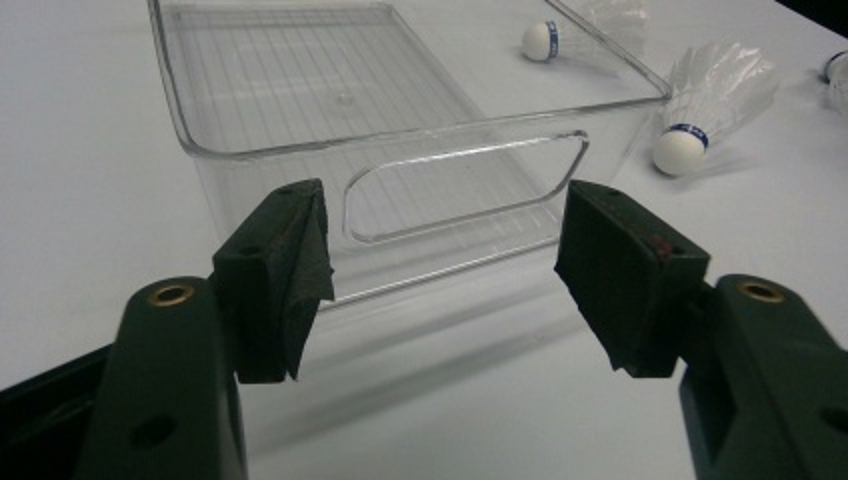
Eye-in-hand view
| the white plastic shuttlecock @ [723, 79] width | 5 cm. |
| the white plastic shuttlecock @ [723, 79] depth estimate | 25 cm. |
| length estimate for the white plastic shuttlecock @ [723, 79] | 8 cm. |
